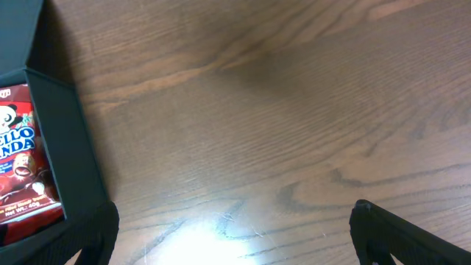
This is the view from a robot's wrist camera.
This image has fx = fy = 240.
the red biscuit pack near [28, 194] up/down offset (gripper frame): 3.5 inches down.
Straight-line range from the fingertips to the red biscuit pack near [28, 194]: 10.2 inches.
